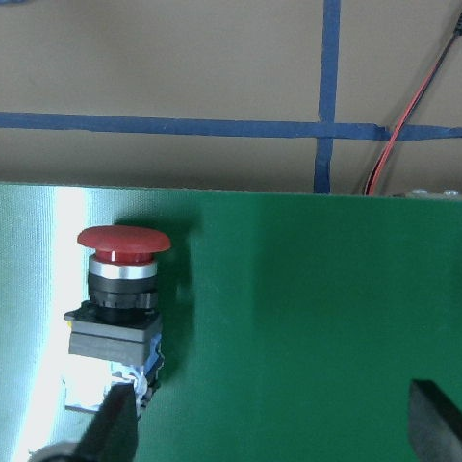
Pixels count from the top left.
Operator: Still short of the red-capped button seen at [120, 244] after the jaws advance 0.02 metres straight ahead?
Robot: yes
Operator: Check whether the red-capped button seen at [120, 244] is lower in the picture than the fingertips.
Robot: No.
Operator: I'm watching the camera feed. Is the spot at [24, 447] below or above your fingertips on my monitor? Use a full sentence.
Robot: In the 2D image, the spot at [24, 447] is below the fingertips.
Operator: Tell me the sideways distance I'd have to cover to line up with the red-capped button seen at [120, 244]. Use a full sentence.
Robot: I need to move sideways to line up with the red-capped button seen at [120, 244], and the move is 6.2 centimetres left.
